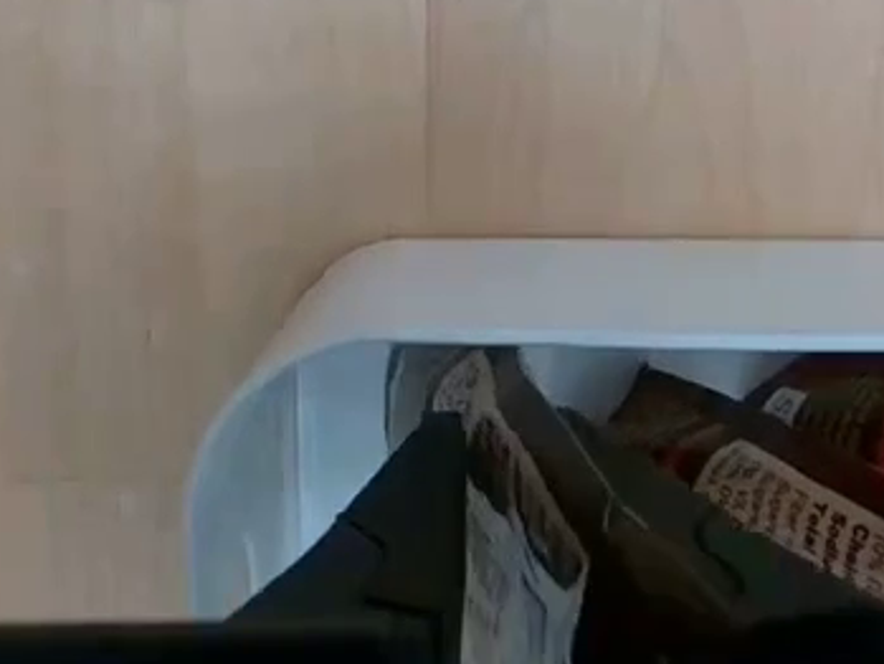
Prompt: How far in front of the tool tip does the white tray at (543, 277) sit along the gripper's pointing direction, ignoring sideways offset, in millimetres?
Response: 35 mm

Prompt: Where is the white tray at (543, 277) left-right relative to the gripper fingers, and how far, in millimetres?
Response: 12 mm right

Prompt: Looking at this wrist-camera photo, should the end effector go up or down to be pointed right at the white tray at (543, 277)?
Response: up

